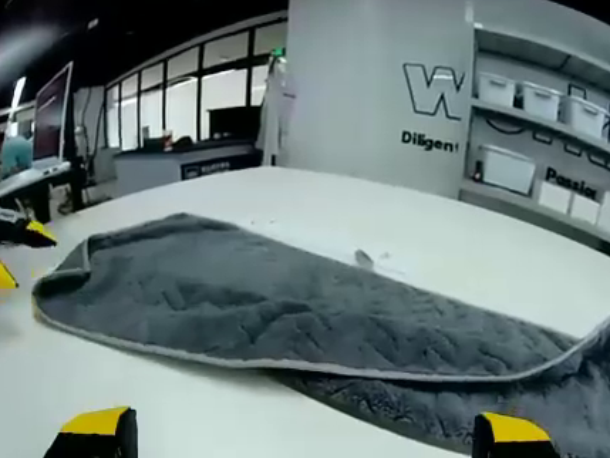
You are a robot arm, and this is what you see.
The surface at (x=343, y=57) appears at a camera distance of 2.483 meters.
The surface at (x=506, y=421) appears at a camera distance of 0.074 meters.
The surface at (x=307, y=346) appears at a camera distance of 0.190 meters.
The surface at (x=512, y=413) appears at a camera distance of 0.142 meters.
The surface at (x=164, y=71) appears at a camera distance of 4.583 meters.
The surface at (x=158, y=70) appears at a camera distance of 4.660 meters.
